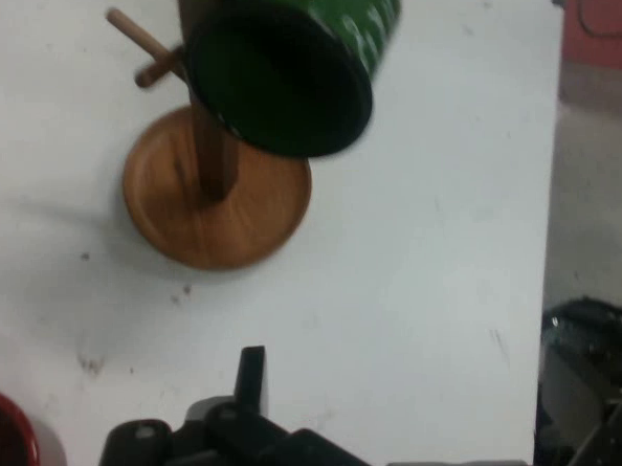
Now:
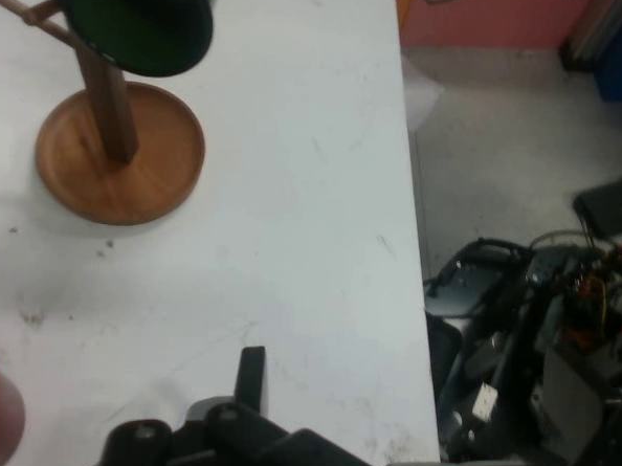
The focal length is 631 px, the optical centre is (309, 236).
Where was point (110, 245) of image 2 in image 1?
[187, 291]
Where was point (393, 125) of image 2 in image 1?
[530, 195]
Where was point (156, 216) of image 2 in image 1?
[242, 266]
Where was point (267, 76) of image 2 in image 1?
[392, 112]
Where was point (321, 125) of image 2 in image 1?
[446, 182]
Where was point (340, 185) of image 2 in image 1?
[456, 261]
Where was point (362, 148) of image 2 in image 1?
[489, 218]
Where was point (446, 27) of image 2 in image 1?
[586, 39]
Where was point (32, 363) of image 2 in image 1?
[83, 419]
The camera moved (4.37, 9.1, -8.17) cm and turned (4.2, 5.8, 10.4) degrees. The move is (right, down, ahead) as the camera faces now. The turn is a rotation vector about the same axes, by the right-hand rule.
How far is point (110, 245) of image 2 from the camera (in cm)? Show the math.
In image 1: (187, 291)
Lens distortion: small
Without the rotation = (187, 291) rotated by (-4.2, -5.8, -10.4) degrees = (135, 368)
Parallax in y = 368 - 245 = 123 px
Pixels from centre = 368 - 236 = 132 px
Depth = (focal length * move down - pixels from centre * move ahead) / parallax = (631 * 9.1 - 132 * (-8.17)) / 123 = (5742.1 - (-1078.44)) / 123 = 6820.54 / 123 = 55.5 cm
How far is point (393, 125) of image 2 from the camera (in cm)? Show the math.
In image 1: (530, 195)
Lens distortion: small
Without the rotation = (530, 195) rotated by (-4.2, -5.8, -10.4) degrees = (454, 209)
Parallax in y = 209 - 125 = 84 px
Pixels from centre = 209 - 236 = -27 px
Depth = (focal length * move down - pixels from centre * move ahead) / parallax = (631 * 9.1 - (-27) * (-8.17)) / 84 = (5742.1 - 220.59) / 84 = 5521.51 / 84 = 65.7 cm
